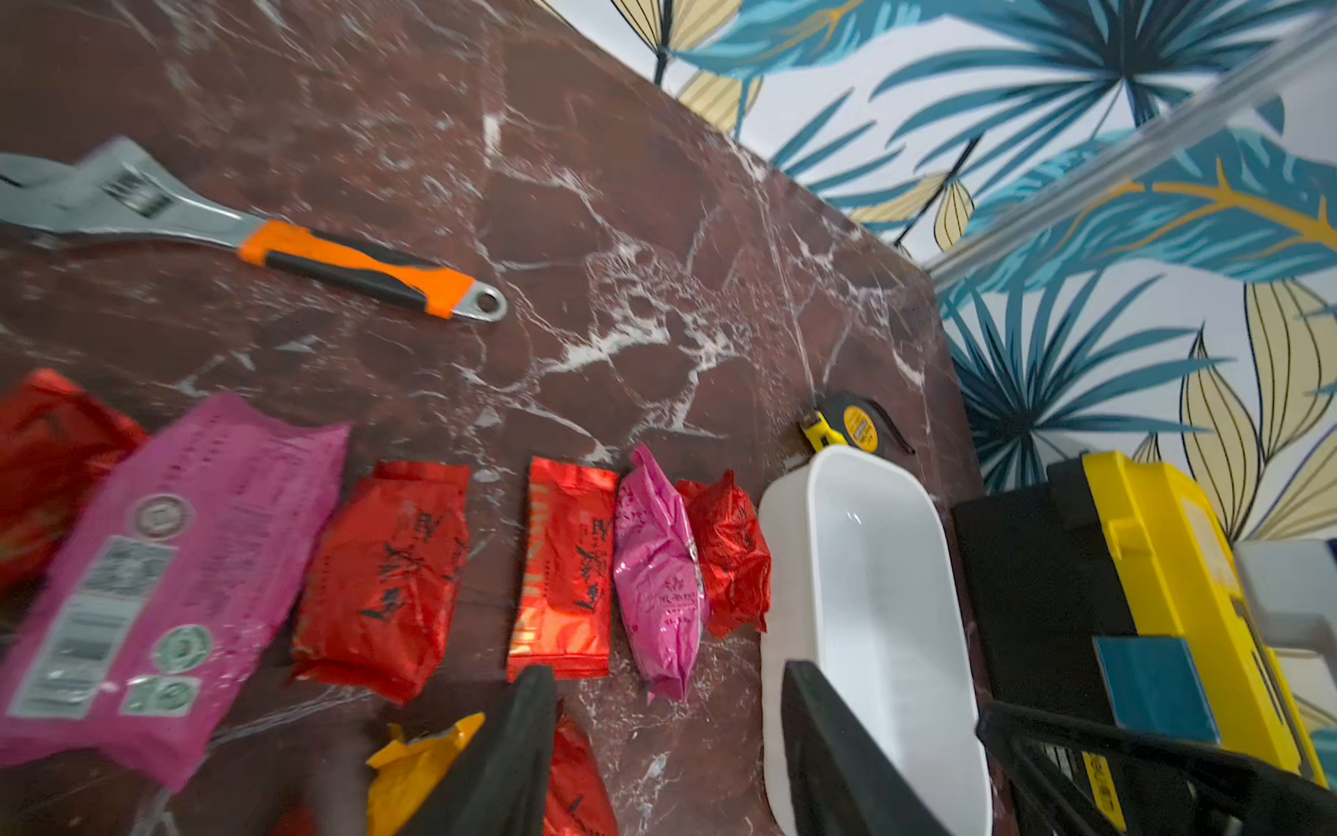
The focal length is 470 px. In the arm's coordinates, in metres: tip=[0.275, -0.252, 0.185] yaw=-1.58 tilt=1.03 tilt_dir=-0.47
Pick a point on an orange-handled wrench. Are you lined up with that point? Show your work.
Orange-handled wrench: pixel (347, 267)
Where the gripper would land if lowered straight down: (451, 655)
Offset right in the picture ≈ -0.082 m
Offset up in the picture ≈ 0.170 m
Picture right, in the arm's axes = (cos(yaw), sin(yaw)) = (cos(-1.58), sin(-1.58)) = (-0.009, -1.000)
Picture up, in the arm's axes = (-sin(yaw), cos(yaw)) = (1.000, -0.009)
Move = offset right × picture right + offset up × picture up = -0.082 × (-0.009, -1.000) + 0.170 × (1.000, -0.009) = (0.171, 0.080) m
New position = tip + move = (0.275, -0.252) + (0.171, 0.080) = (0.446, -0.172) m
Length of the move = √(0.171² + 0.080²) = 0.189 m
Lined up (within 0.02 m)? 0.189 ≥ 0.02, so no
